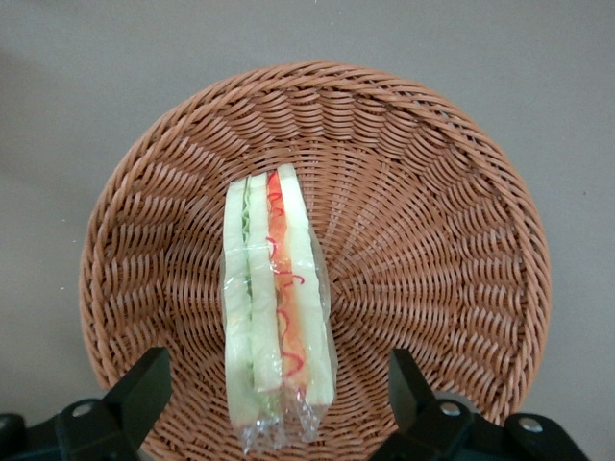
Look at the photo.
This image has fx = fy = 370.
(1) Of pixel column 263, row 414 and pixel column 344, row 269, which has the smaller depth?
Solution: Pixel column 263, row 414.
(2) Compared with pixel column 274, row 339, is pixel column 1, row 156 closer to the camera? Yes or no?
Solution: No.
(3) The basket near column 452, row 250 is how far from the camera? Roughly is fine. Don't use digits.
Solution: Twenty-seven centimetres.
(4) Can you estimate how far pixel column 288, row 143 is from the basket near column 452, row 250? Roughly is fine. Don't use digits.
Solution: Fourteen centimetres.
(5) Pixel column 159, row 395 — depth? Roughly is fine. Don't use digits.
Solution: Fourteen centimetres.
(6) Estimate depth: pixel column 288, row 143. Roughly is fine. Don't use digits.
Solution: Twenty-six centimetres.
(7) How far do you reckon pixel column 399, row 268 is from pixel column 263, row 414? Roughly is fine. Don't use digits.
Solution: Fourteen centimetres.
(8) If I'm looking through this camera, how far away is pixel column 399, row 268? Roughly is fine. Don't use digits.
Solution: Twenty-seven centimetres.
